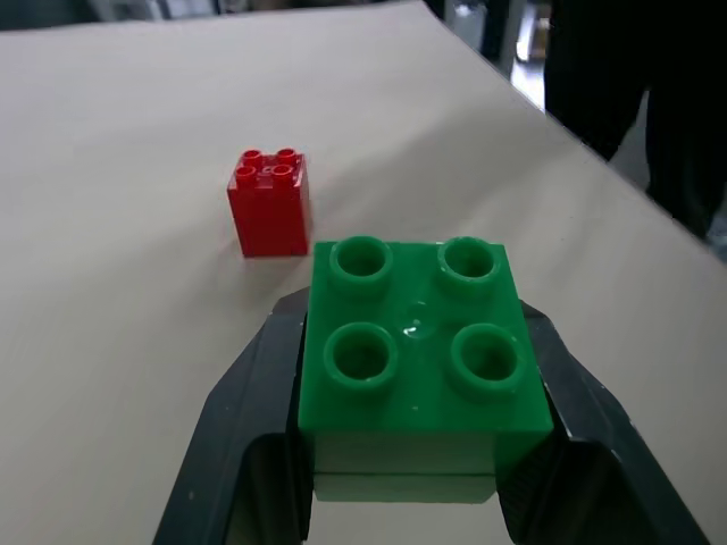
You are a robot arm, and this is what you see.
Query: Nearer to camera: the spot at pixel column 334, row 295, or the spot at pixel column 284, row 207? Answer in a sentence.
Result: The nearer to the camera, of the spot at pixel column 334, row 295 and the spot at pixel column 284, row 207, is the spot at pixel column 334, row 295.
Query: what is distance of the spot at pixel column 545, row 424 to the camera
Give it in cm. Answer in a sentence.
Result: From where the picture was taken, the spot at pixel column 545, row 424 is about 6.0 centimetres away.
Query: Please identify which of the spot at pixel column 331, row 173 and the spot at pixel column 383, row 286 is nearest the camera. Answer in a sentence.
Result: Out of the spot at pixel column 331, row 173 and the spot at pixel column 383, row 286, closest to the camera is the spot at pixel column 383, row 286.
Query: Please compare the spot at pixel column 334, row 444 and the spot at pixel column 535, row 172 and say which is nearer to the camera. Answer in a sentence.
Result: Comparing how far the spot at pixel column 334, row 444 and the spot at pixel column 535, row 172 are from the camera, the nearer is the spot at pixel column 334, row 444.
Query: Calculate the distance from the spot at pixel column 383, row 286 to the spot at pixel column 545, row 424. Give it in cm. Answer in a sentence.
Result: Between the spot at pixel column 383, row 286 and the spot at pixel column 545, row 424, the distance is 3.0 centimetres.
